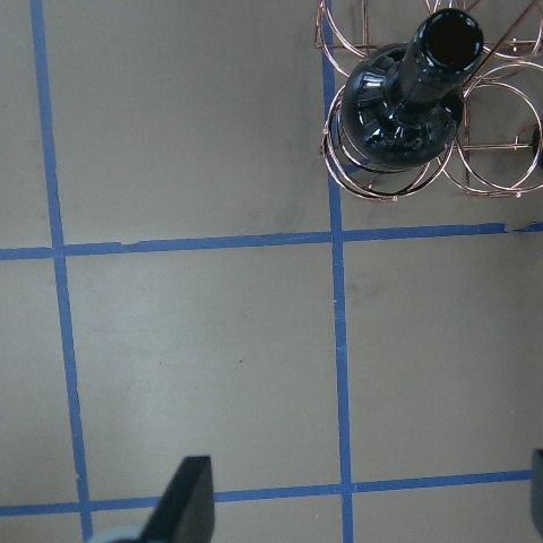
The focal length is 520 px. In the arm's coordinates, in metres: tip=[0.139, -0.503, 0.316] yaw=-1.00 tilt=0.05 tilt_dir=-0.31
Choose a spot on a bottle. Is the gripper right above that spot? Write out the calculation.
Bottle: at (401, 113)
Where the gripper would land: (329, 315)
Offset right in the picture ~ 0.033 m
Offset up in the picture ~ 0.135 m
Picture right, in the arm's axes = (cos(yaw), sin(yaw)) = (cos(-1.00), sin(-1.00)) = (0.540, -0.841)
Picture up, in the arm's axes = (-sin(yaw), cos(yaw)) = (0.841, 0.540)
Move = offset right * picture right + offset up * picture up = 0.033 * (0.540, -0.841) + 0.135 * (0.841, 0.540) = (0.131, 0.045) m
New position = tip + move = (0.139, -0.503) + (0.131, 0.045) = (0.270, -0.458) m
Distance to move = sqrt(0.131**2 + 0.045**2) = 0.139 m
Lined up (within 0.02 m)? 0.139 >= 0.02, so no
